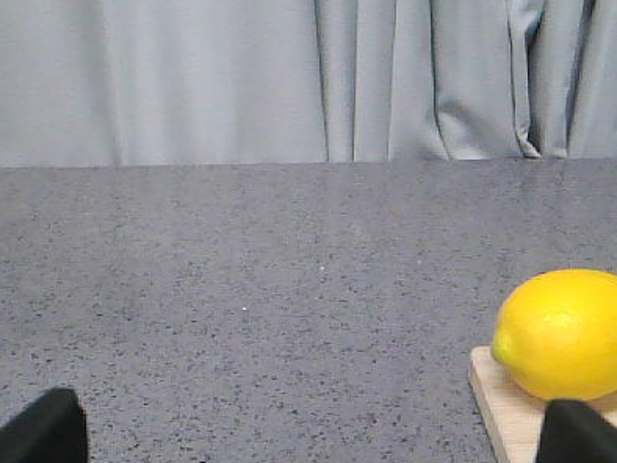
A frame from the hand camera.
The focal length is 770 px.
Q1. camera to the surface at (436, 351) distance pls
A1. about 47 centimeters

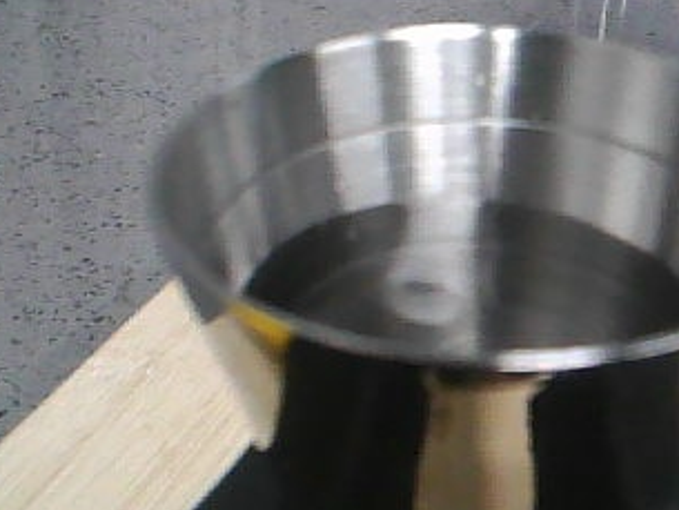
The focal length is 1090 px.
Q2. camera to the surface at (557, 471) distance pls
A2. about 7 centimeters

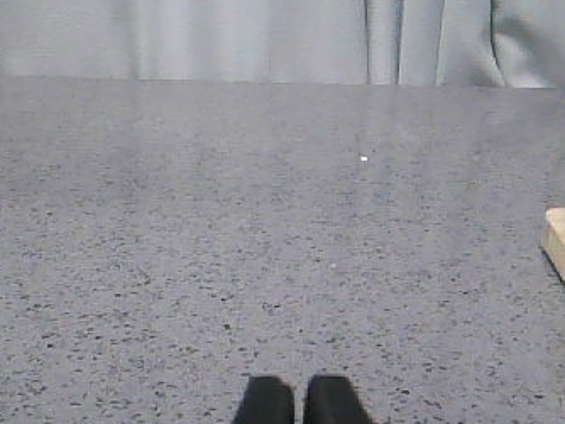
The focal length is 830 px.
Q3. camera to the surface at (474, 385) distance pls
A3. about 29 centimeters

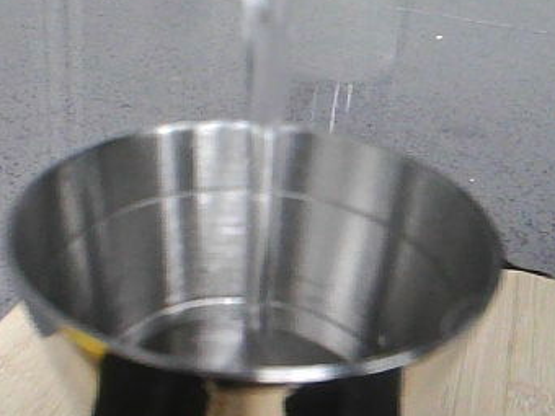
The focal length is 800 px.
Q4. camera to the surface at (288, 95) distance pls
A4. about 56 centimeters

